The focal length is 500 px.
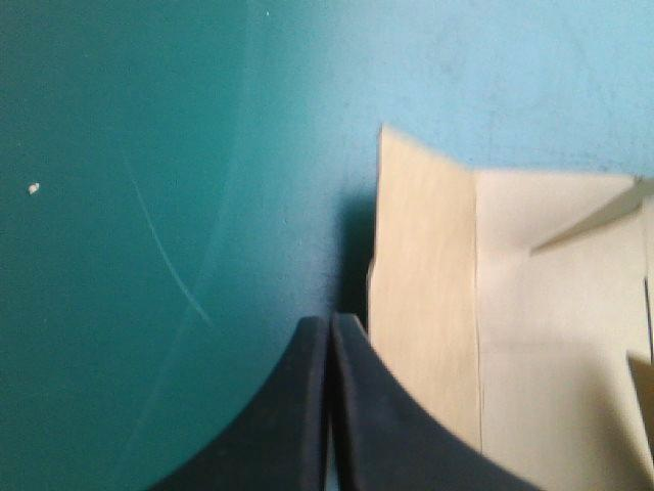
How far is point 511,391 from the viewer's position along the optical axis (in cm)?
27.1

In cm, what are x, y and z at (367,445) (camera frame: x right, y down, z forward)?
(0.6, 3.0, 6.8)

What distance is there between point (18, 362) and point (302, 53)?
0.23m

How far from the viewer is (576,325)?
11.07 inches

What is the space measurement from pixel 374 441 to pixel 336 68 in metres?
0.27

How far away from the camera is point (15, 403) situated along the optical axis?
0.26 meters

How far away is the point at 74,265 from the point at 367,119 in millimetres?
184

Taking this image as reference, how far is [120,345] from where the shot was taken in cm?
27.1

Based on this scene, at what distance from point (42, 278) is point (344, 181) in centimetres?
17.3

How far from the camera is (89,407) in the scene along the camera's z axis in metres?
0.27

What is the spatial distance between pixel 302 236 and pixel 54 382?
15.0 cm

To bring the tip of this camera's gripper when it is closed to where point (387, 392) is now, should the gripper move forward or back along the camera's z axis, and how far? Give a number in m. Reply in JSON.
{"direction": "back", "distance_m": 0.037}

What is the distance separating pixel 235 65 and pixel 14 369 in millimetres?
203

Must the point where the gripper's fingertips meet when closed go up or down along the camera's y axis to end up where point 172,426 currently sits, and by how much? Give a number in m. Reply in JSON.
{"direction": "down", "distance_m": 0.077}

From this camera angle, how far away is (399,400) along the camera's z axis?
3.18 inches

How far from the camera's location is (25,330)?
267 mm

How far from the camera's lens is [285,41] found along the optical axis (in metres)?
0.31

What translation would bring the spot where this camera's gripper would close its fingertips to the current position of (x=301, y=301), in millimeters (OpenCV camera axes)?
(-13, 14, 164)

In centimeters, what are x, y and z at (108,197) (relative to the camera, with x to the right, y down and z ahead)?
(-11.9, -1.2, 28.2)

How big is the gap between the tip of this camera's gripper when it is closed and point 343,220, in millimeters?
177

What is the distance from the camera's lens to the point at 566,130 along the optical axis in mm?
317

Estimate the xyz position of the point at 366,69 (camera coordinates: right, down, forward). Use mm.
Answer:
(26, -92, 309)
